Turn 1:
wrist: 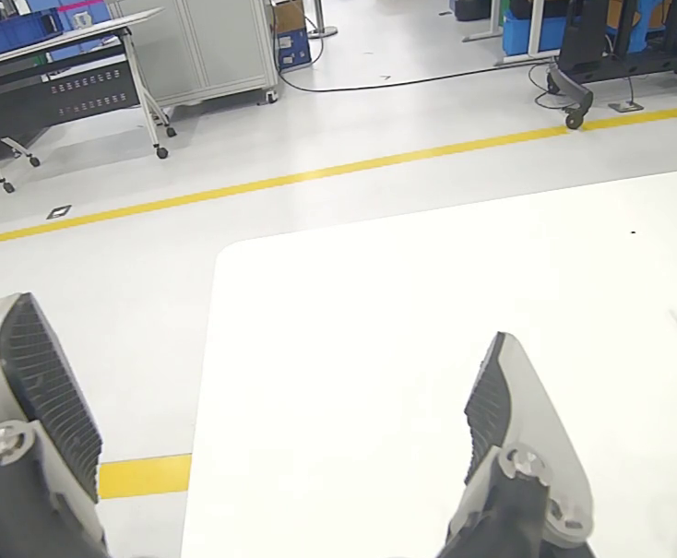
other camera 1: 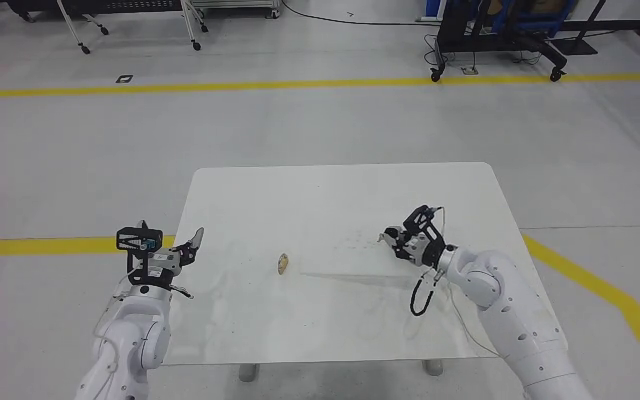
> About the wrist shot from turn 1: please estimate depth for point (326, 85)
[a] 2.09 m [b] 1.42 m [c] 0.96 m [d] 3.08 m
[d]
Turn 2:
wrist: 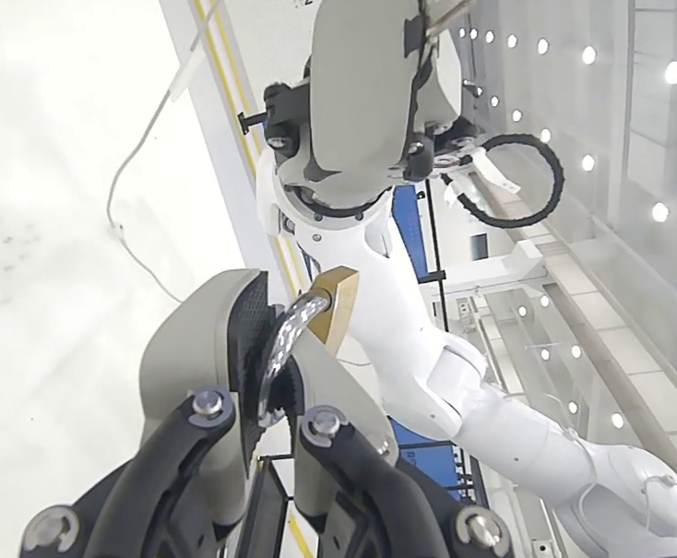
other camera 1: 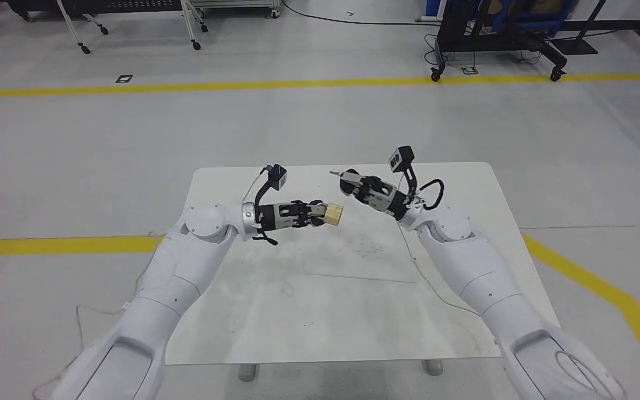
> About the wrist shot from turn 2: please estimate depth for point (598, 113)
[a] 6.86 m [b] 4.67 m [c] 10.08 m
[a]
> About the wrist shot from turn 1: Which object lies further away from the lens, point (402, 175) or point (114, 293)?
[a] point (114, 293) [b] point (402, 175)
[b]
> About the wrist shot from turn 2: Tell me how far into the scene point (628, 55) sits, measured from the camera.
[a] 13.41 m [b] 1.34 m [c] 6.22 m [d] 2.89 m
[c]
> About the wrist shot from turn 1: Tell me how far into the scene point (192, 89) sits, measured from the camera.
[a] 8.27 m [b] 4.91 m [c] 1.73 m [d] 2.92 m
[d]
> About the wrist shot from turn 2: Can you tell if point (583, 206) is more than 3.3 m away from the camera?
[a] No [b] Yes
[b]
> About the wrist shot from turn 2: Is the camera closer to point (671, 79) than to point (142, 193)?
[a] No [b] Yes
[a]
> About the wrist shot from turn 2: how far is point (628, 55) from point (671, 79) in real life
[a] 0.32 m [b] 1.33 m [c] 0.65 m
[c]
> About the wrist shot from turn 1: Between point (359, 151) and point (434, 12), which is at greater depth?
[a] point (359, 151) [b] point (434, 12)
[b]
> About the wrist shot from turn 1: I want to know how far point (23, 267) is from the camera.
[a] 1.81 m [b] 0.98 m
[a]
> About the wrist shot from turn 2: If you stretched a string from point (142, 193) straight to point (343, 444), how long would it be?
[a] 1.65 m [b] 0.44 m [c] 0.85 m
[b]
